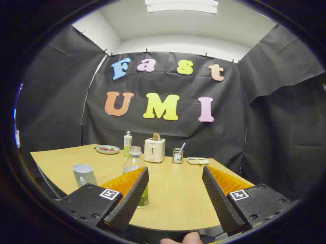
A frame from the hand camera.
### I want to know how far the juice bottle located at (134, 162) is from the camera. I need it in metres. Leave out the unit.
0.229

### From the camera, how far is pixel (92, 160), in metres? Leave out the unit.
0.518

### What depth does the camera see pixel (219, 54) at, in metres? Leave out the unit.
1.053

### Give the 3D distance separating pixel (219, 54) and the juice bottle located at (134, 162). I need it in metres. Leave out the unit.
1.650

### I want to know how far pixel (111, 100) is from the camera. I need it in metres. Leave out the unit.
1.107

